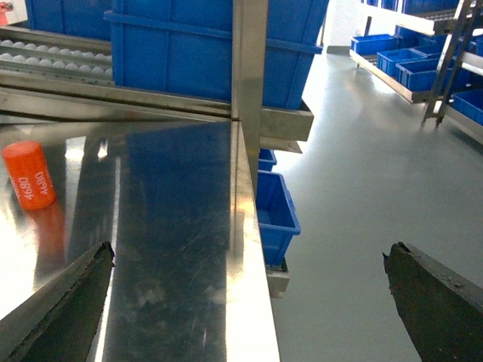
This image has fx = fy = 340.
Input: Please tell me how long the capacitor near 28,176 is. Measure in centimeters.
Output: 9.6
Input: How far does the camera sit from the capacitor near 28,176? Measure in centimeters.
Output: 43.8
